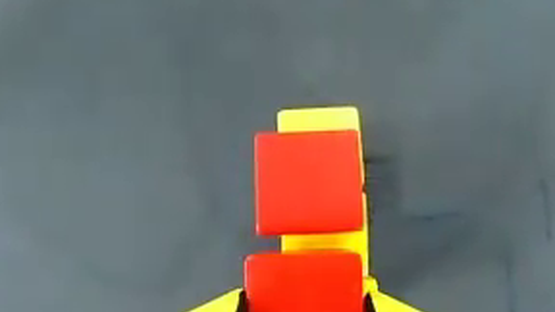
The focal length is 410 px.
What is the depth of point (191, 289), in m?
0.219
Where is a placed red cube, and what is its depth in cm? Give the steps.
Location: (311, 183)
Edges: (255, 182), (363, 182)
Size in pixels = 363 - 255 = 108 px
Real size ≈ 3.0 cm
Distance from the camera = focal length * real size / size in pixels = 410 * 3.0 / 108 = 11.4 cm
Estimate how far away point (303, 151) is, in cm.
11.6
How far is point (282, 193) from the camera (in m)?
0.114
